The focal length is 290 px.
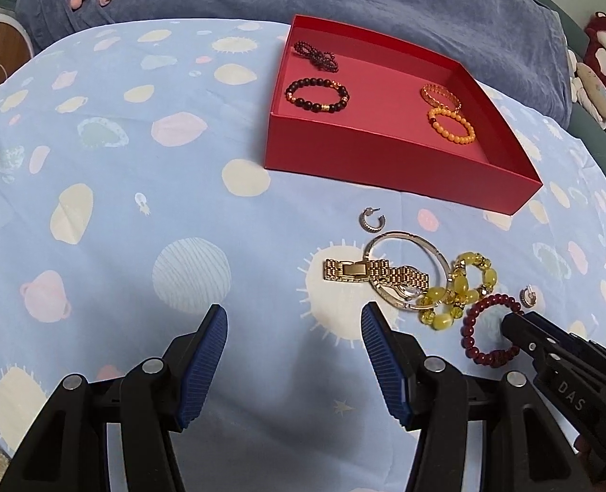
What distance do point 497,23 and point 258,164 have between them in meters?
1.411

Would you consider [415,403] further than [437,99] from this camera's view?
No

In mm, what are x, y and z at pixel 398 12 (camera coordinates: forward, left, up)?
(705, -327, 768)

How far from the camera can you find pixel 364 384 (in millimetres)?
145

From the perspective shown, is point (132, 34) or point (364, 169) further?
point (132, 34)

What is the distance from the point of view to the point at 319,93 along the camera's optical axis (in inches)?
10.62

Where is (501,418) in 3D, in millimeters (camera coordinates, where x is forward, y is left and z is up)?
(52, -51, -45)

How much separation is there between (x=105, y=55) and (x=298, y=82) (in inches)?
11.10

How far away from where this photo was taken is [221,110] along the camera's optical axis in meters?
0.233

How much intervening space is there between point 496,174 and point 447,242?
0.229ft

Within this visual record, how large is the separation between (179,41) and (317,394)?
427mm

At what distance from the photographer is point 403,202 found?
0.704ft

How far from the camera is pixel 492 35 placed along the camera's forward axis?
80.6 centimetres

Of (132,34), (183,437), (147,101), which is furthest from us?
(132,34)

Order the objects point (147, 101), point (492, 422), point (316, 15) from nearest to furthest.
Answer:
point (492, 422) → point (147, 101) → point (316, 15)

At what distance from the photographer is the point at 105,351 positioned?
125 millimetres

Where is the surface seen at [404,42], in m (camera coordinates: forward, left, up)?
(0.301, -0.136, 0.265)

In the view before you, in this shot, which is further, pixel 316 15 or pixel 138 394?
pixel 316 15

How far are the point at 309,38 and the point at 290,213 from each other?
0.271m

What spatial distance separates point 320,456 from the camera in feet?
0.400

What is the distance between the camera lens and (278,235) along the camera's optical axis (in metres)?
0.181

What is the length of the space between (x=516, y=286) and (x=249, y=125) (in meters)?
0.263

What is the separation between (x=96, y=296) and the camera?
0.138 meters
